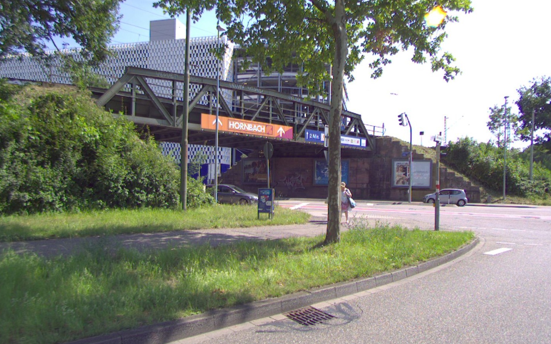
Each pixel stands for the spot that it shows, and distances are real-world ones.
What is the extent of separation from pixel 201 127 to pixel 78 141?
43.3 ft

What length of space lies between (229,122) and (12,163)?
16.9 metres

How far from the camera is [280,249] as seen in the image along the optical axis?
8075 mm

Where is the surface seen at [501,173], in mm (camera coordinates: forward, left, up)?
(41869, -23703, -155)

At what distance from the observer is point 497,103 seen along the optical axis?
50.7 metres

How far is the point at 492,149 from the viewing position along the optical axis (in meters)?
41.7

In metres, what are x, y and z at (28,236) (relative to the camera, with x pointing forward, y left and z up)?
(8.91, 5.76, -1.45)

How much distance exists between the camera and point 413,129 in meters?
33.2

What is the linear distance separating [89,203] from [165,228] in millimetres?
4901

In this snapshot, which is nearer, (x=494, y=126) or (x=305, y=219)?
(x=305, y=219)

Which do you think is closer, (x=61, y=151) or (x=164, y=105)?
(x=61, y=151)

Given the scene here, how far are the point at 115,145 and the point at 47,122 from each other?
355 cm

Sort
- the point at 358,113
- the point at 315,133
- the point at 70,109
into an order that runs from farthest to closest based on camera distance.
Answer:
1. the point at 358,113
2. the point at 315,133
3. the point at 70,109

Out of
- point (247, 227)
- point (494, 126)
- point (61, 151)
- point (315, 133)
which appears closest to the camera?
point (247, 227)

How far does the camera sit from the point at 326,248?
8.12 m

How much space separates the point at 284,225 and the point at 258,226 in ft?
3.31

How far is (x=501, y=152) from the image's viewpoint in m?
46.5

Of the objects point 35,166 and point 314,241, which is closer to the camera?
point 314,241

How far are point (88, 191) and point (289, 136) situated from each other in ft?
69.0

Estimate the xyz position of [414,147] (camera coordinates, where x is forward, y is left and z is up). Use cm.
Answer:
(4116, -1437, 244)

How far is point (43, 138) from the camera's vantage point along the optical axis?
15749 millimetres

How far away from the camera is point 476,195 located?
39.1 metres

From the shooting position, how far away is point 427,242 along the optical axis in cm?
927
